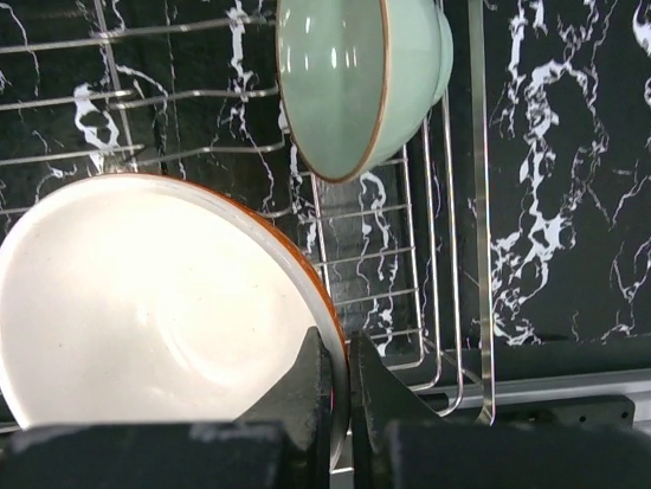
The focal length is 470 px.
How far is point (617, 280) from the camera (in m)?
0.378
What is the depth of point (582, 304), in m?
0.380
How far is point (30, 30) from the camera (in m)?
0.282
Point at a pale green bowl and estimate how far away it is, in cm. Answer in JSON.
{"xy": [362, 74], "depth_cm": 21.9}
